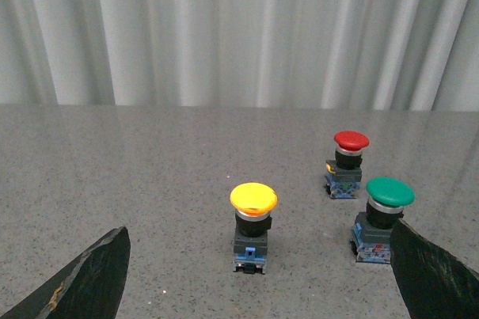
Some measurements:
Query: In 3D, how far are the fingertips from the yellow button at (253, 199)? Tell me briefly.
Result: 0.157 meters, roughly.
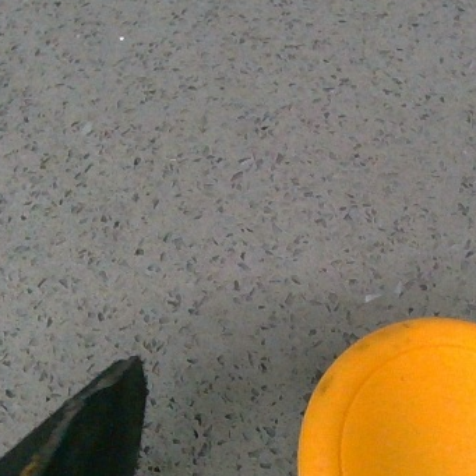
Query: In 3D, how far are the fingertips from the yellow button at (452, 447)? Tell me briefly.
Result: 0.032 meters, roughly.
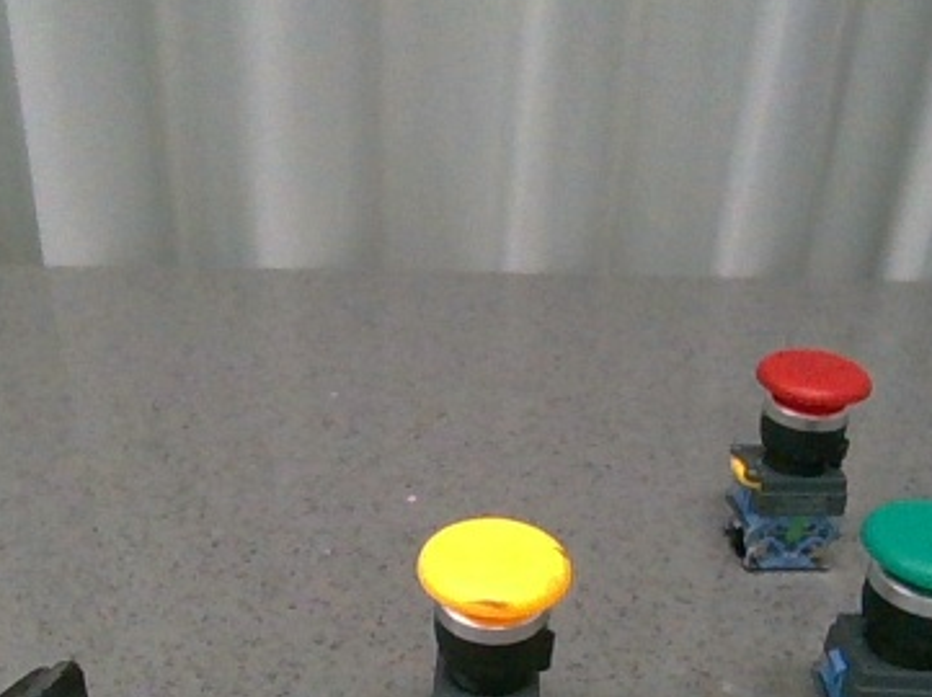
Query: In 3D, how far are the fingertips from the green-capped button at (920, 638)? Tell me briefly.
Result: 0.210 meters, roughly.
